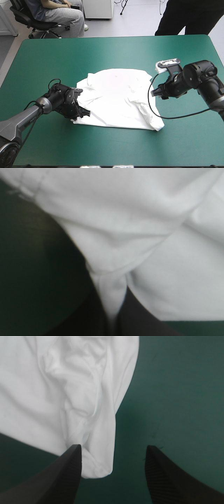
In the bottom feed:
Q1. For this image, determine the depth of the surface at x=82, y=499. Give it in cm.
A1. approx. 28.4 centimeters

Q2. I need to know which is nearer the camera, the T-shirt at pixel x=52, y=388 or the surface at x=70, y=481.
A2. the surface at x=70, y=481

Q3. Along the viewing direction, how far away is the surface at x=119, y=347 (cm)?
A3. approx. 26.2 centimeters

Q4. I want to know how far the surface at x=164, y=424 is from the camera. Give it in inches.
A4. approx. 10.6 inches

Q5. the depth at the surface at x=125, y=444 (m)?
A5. approx. 0.275 meters

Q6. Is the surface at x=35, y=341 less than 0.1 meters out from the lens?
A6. no

